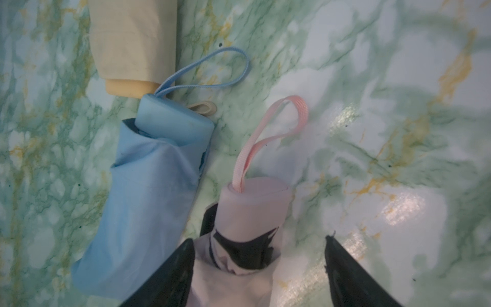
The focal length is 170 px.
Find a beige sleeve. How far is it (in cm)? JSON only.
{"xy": [132, 39], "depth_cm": 12.2}
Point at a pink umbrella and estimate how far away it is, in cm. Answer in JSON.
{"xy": [253, 209], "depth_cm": 8.9}
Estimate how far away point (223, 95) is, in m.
0.143
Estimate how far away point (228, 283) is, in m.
0.087
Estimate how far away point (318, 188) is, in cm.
12.6
